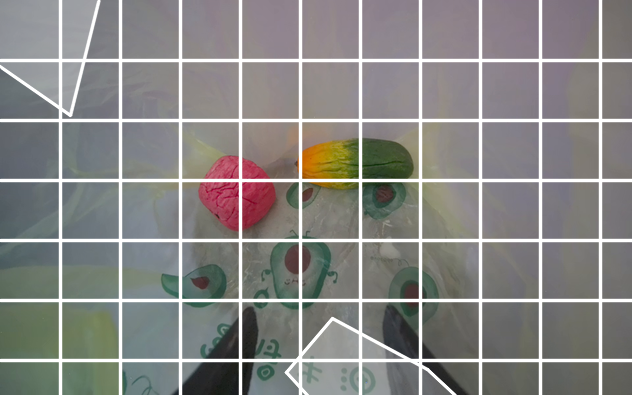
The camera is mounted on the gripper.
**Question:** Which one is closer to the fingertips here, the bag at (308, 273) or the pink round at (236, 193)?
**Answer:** bag

